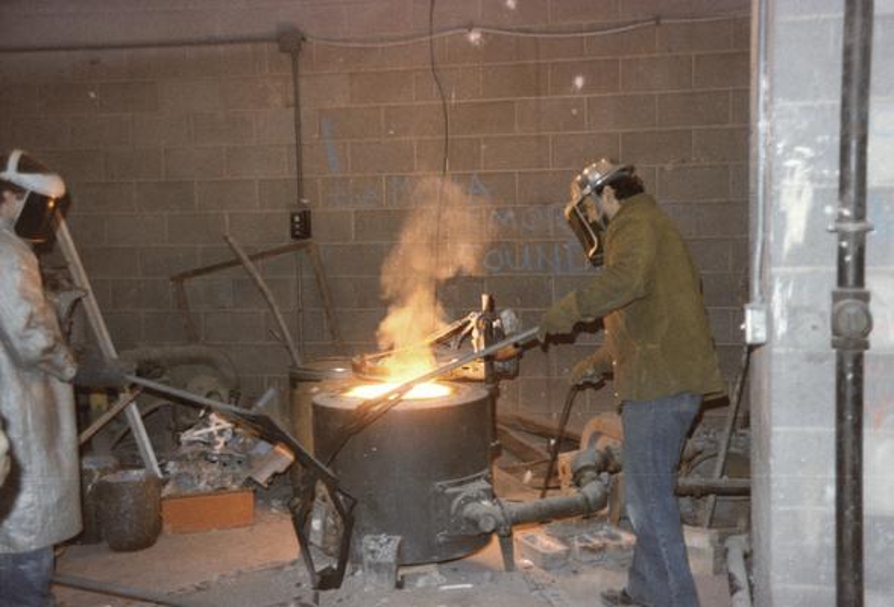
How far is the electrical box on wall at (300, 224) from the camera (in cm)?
690.2
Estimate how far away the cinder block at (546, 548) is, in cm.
485.9
